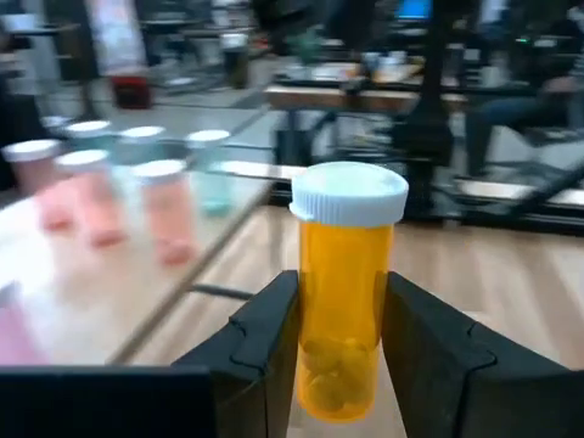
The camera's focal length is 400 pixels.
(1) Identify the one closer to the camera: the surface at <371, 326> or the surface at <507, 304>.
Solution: the surface at <371, 326>
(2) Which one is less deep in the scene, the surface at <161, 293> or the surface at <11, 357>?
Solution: the surface at <11, 357>
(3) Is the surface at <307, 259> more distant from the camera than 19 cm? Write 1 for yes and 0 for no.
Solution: 0
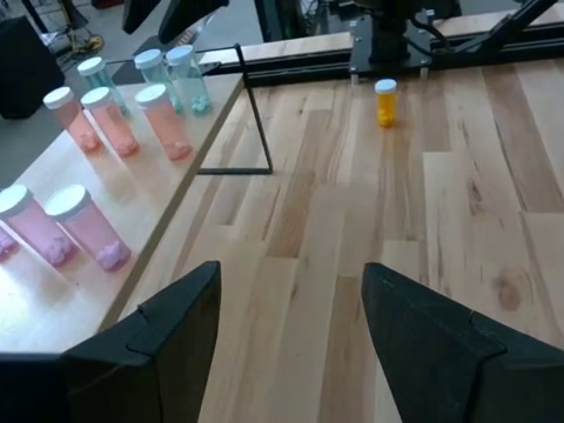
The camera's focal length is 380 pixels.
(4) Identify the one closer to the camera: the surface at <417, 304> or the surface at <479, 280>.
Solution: the surface at <417, 304>
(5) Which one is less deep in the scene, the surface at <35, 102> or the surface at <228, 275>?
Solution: the surface at <228, 275>
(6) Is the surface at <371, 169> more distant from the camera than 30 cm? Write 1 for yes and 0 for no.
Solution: 1
